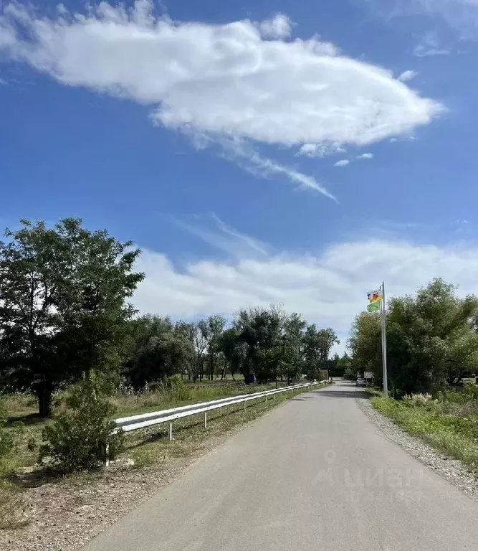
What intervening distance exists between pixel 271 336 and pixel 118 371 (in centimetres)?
4720

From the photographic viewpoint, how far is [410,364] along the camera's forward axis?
4100 centimetres

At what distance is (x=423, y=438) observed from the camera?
14633 mm

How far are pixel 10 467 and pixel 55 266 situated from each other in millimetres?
15263

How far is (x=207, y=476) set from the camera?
348 inches

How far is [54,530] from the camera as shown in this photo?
19.4 ft

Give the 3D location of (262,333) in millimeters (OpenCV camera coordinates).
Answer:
(3325, 8112, 71125)

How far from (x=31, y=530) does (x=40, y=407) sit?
18102mm

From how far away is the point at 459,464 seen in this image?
34.6 feet

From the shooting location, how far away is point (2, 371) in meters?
21.9

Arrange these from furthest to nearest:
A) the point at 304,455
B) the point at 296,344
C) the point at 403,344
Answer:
the point at 296,344 → the point at 403,344 → the point at 304,455

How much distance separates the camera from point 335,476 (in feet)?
29.2

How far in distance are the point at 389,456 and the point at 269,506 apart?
17.7ft

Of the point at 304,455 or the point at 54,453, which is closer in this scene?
the point at 54,453

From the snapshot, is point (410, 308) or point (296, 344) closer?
point (410, 308)

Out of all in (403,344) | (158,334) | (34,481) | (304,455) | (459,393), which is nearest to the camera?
(34,481)

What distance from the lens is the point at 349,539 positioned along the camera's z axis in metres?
5.42

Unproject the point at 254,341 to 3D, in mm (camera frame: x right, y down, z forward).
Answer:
(2235, 9293, 71688)

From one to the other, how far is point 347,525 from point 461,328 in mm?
42400

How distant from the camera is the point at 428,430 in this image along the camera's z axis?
52.3 feet

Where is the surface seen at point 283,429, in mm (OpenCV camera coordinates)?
(1456, 5038, 16578)

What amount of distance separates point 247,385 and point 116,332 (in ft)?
122

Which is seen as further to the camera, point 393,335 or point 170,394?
point 393,335
